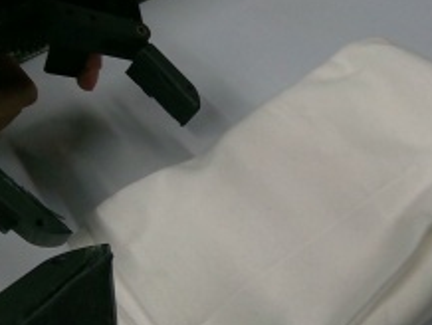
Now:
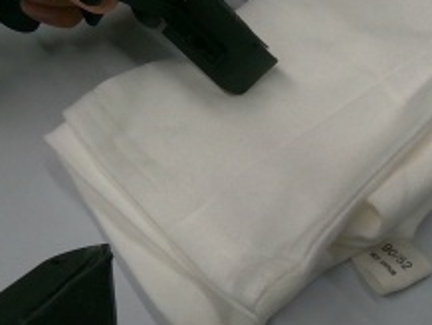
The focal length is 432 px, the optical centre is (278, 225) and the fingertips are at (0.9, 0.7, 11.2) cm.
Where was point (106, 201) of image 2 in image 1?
[122, 308]
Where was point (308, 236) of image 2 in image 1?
out of view
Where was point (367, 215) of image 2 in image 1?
out of view
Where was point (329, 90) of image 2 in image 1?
[325, 205]
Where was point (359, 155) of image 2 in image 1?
[349, 278]
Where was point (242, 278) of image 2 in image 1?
out of view
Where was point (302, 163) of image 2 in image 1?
[297, 283]
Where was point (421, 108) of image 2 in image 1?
[406, 234]
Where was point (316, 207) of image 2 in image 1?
out of view
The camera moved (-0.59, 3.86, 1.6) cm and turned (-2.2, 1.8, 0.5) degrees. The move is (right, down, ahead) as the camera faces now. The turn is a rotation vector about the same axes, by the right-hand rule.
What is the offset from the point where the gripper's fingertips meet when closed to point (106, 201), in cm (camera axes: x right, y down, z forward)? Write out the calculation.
Match in image 1: (122, 308)
Lens distortion: small
Corrected for the turn = (122, 308) rotated by (2.2, -1.8, -0.5) degrees = (108, 293)
Shift in y = 293 − 201 = 92 px
Pixels from centre = 293 − 225 = 68 px
Depth = (focal length × move down − pixels from centre × move ahead) / shift = (432 × 3.86 − 68 × 1.6) / 92 = (1667.52 − 108.8) / 92 = 1558.72 / 92 = 16.9 cm
Right of the camera = (x − centre x) × depth / focal length = (106 − 278) × 16.9 / 432 = -6.7 cm
Down from the camera = (y − centre y) × depth / focal length = (201 − 225) × 16.9 / 432 = -0.9 cm
From the fingertips = (right, down, depth) − fingertips = (-6.7, -0.9, 16.9) − (0.9, 0.7, 11.2) = (-7.6, -1.6, 5.7) cm
Between the fingers? no
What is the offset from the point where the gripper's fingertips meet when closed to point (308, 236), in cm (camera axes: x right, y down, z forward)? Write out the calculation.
Match in image 1: out of view, so can't triangulate
Depth ≈ 12.8 cm
Right of the camera = (x − centre x) × depth / focal length = (308 − 278) × 12.8 / 432 = 0.9 cm
Down from the camera = (y − centre y) × depth / focal length = (236 − 225) × 12.8 / 432 = 0.3 cm
From the fingertips = (right, down, depth) − fingertips = (0.9, 0.3, 12.8) − (0.9, 0.7, 11.2) = (0.0, -0.4, 1.6) cm
Between the fingers? no
